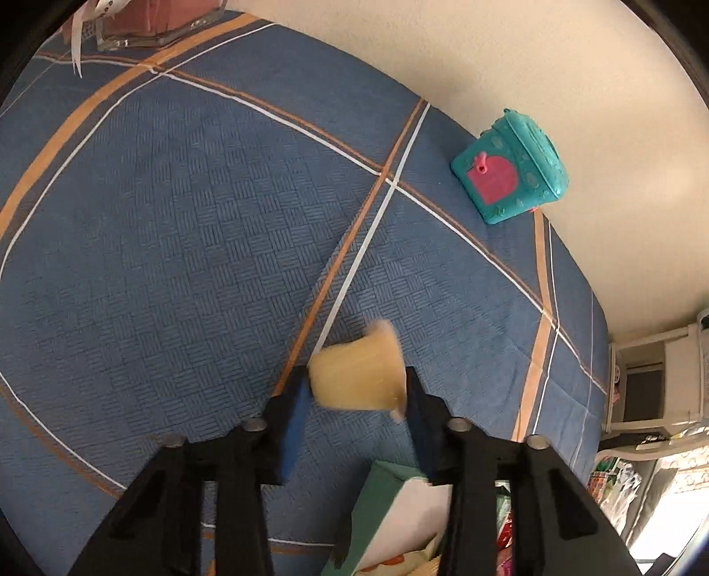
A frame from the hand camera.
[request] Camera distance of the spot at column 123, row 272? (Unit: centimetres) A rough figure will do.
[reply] About 9 cm
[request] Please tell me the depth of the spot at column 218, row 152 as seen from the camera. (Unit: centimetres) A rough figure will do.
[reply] About 12 cm
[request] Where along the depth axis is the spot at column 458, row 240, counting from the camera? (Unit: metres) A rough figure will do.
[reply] About 0.19 m
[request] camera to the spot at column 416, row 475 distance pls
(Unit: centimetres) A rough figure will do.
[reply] About 11 cm
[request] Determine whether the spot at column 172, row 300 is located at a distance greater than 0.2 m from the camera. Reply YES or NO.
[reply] NO
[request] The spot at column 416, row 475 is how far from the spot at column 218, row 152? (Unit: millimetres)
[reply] About 195 mm
